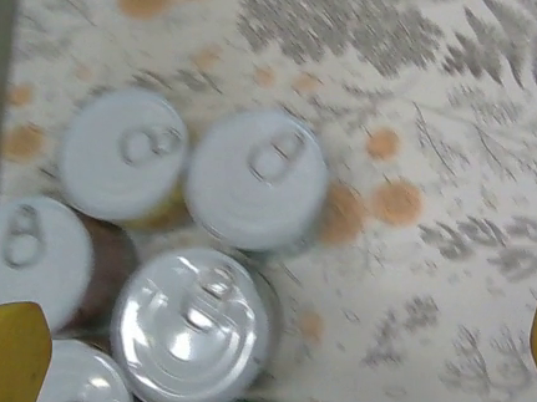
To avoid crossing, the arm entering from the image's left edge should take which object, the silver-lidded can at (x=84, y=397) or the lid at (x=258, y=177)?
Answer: the silver-lidded can
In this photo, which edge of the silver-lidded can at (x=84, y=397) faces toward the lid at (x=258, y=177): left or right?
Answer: right
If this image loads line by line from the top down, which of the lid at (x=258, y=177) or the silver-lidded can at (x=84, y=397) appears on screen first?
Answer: the lid
